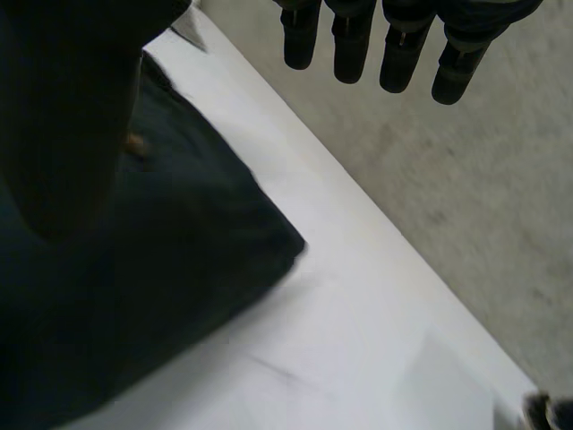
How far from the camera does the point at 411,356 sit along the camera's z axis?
0.381 metres

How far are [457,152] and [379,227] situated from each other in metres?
0.197

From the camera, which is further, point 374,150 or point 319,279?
point 374,150

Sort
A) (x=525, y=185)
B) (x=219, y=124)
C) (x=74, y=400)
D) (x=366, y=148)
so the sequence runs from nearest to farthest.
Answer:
(x=74, y=400)
(x=219, y=124)
(x=525, y=185)
(x=366, y=148)

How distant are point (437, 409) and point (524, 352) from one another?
0.375 meters

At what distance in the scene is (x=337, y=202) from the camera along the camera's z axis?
56.0cm

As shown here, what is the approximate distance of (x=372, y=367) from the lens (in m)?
0.322

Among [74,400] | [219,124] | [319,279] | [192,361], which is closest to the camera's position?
[74,400]

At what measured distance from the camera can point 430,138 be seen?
2.131ft

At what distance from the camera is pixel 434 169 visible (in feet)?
2.135

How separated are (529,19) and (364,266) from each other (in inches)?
19.08

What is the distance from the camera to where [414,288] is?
0.530m

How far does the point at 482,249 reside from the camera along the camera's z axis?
62.2cm

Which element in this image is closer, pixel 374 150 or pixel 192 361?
pixel 192 361

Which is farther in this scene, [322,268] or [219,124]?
[219,124]

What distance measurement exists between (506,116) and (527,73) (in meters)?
0.072

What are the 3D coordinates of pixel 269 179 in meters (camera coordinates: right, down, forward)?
(-0.017, -0.042, 0.453)

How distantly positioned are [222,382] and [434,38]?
66.4 cm

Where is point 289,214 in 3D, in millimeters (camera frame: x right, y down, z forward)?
(7, 3, 420)

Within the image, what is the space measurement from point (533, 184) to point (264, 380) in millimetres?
565

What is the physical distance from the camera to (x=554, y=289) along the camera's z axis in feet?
1.878

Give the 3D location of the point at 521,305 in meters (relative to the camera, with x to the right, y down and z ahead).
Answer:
(0.408, 0.161, 0.598)

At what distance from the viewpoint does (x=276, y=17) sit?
0.793 metres
